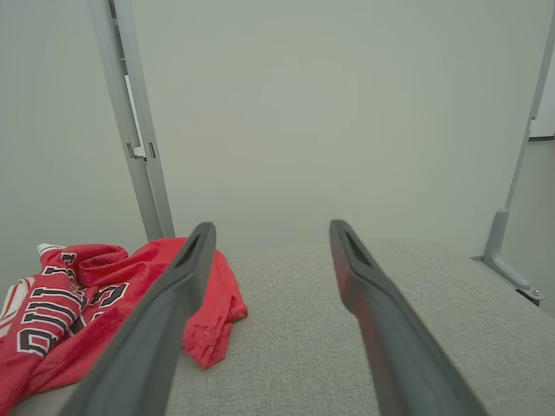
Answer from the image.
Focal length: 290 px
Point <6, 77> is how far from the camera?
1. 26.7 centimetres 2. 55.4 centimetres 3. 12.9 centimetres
2. 55.4 centimetres
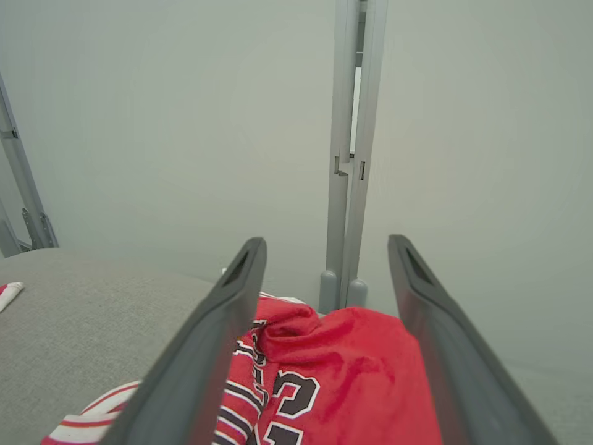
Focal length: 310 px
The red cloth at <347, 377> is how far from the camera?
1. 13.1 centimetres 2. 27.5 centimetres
2. 27.5 centimetres
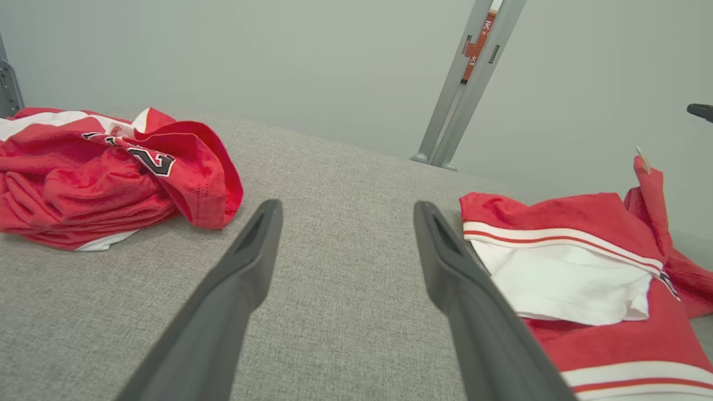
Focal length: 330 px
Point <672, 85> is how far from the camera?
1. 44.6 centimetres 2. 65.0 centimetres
2. 65.0 centimetres
